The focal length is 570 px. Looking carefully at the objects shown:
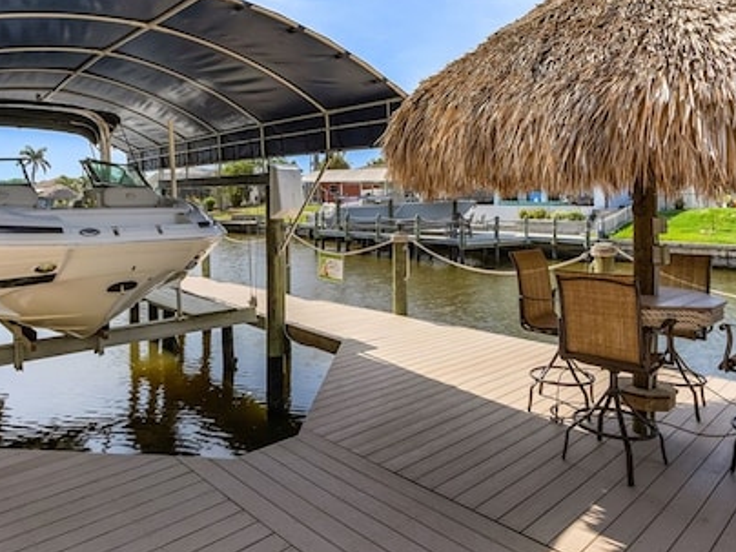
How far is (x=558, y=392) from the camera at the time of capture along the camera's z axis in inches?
173

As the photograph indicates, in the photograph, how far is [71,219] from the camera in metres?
4.11

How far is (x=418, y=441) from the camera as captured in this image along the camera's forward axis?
11.9ft

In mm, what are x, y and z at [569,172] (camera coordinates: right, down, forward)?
(1005, -519, 2763)

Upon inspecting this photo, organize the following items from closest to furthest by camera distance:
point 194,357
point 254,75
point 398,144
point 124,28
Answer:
point 398,144 → point 124,28 → point 254,75 → point 194,357

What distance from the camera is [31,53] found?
5240 mm

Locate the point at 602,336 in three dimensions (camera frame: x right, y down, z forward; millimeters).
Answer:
(1266, 321, 3032)

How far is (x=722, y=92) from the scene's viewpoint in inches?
92.9

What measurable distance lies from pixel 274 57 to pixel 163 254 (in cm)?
213

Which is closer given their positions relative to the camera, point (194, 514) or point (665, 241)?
point (194, 514)

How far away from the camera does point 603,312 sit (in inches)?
118

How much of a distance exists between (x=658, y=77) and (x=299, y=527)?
2.66 metres

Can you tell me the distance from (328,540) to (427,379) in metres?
2.37

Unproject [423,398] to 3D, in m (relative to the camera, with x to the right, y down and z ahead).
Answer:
(0.43, 0.93, 4.40)

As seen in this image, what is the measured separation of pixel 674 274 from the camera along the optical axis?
4507 mm

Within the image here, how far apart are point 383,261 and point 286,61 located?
13.7 meters

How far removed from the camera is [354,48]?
5.01 metres

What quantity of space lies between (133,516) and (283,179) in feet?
10.9

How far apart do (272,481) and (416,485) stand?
2.55ft

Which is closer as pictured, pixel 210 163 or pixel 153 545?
pixel 153 545

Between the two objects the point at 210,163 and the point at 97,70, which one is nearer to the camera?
the point at 97,70

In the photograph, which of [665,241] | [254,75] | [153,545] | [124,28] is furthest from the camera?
[665,241]

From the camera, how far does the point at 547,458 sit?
10.8 ft
